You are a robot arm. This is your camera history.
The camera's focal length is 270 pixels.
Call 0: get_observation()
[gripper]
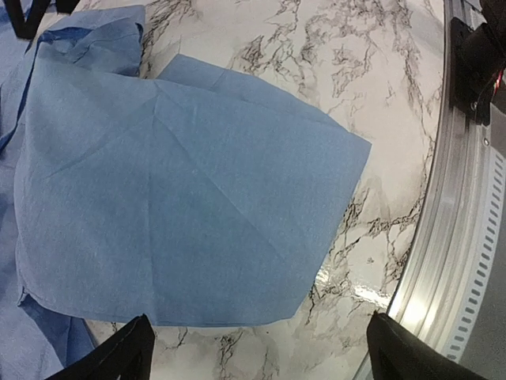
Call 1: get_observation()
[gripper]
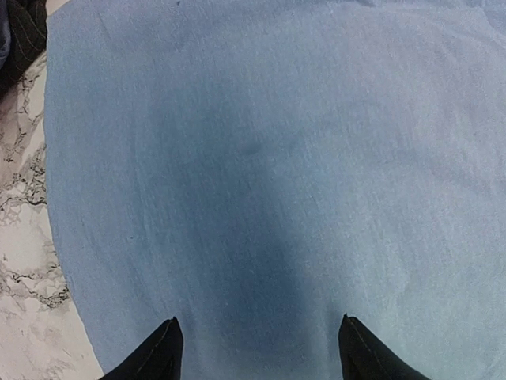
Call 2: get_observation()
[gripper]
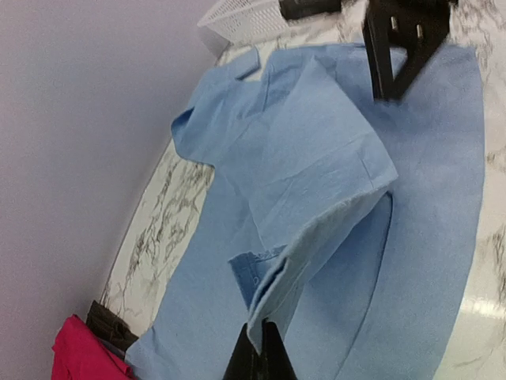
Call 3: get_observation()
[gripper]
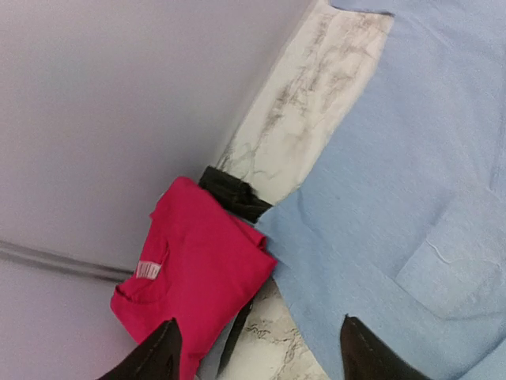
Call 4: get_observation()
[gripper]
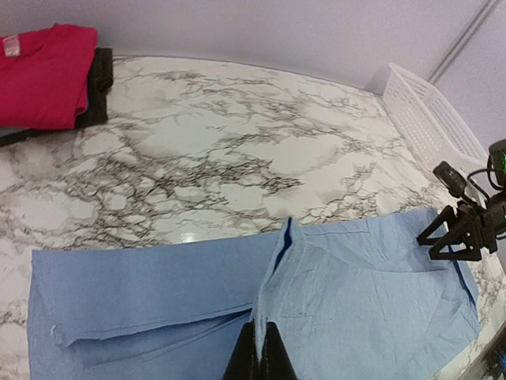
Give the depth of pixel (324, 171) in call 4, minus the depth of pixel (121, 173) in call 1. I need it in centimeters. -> 28.4
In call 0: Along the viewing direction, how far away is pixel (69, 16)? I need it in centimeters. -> 22.7
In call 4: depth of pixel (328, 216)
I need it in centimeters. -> 37.1
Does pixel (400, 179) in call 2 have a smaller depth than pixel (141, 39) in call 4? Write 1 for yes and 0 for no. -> 1
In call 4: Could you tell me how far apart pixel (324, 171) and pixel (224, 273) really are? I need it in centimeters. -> 24.2
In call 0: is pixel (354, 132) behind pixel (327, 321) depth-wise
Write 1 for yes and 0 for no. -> 1
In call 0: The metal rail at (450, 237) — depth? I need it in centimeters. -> 21.8
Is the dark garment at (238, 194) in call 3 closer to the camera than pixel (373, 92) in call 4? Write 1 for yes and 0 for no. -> 1
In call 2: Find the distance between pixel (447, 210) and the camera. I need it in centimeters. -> 21.9
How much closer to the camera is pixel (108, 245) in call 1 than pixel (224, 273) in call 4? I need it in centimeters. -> 13.0
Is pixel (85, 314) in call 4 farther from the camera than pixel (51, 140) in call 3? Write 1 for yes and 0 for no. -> 0
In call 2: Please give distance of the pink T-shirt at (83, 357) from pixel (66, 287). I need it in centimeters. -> 18.4
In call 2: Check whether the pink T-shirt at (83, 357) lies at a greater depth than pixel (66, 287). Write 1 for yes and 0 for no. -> 0
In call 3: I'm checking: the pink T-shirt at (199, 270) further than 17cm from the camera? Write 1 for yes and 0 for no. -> 1
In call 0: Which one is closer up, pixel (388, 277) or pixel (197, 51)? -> pixel (388, 277)
